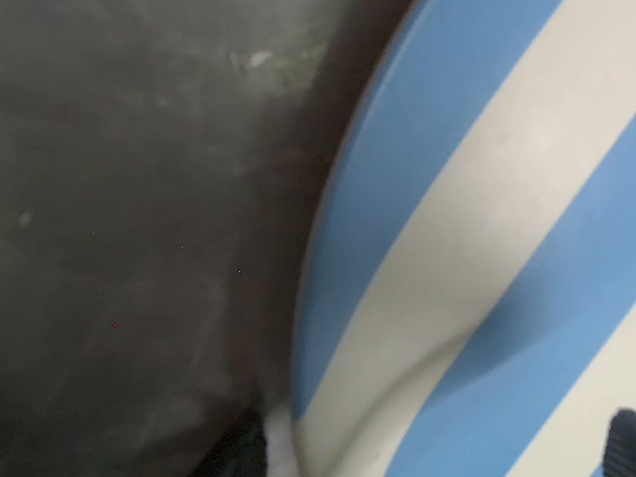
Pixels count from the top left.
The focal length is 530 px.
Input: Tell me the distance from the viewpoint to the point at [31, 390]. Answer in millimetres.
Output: 93mm.
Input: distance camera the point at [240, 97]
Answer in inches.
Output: 3.1in.
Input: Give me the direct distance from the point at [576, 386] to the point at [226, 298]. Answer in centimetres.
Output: 8.2cm.
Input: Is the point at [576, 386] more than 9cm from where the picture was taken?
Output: Yes.
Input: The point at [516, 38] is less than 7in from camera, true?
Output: Yes.
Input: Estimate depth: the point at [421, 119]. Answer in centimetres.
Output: 7.9cm.
